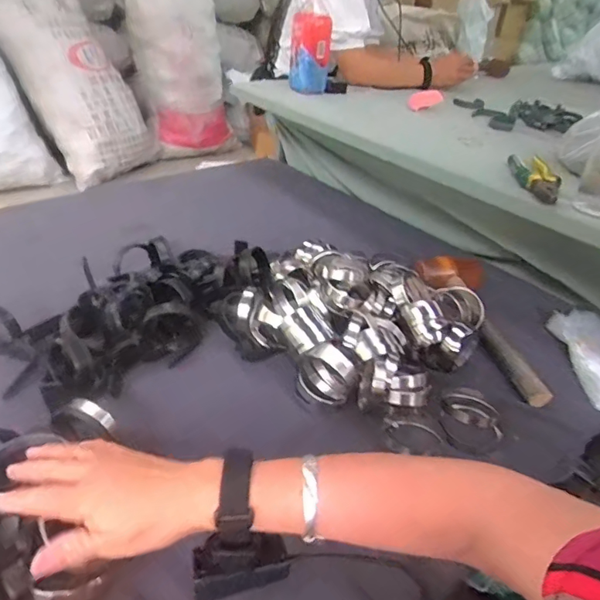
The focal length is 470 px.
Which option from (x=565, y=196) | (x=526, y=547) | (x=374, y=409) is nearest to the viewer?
(x=526, y=547)

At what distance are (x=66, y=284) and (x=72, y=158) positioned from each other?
142.8 cm

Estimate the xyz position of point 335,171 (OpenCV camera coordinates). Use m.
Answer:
(0.084, -0.306, 1.111)

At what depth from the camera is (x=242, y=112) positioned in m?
2.467

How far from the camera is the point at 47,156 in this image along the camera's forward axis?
6.624 ft

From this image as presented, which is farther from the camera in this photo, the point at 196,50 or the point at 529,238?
the point at 196,50

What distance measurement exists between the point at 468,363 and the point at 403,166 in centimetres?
36.0

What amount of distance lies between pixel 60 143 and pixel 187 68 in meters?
0.671

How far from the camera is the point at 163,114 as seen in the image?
7.319 ft

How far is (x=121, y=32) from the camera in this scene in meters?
2.398

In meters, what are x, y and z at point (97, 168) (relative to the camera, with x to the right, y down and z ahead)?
(-0.894, -0.583, 2.068)

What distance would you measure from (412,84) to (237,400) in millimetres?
984

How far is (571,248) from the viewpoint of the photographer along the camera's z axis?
2.155 ft

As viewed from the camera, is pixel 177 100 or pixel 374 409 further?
pixel 177 100

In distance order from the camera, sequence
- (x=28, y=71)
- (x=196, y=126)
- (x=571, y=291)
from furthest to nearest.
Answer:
(x=196, y=126) > (x=28, y=71) > (x=571, y=291)

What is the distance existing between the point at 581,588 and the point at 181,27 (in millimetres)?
2476

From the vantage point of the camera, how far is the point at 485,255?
3.088 feet

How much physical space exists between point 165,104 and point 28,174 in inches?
28.06

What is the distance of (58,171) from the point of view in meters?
2.076

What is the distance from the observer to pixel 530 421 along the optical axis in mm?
586

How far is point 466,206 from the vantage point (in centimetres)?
78.5

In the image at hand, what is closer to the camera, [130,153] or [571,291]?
[571,291]

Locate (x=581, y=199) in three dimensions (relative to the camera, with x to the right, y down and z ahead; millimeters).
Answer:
(389, -140, 648)
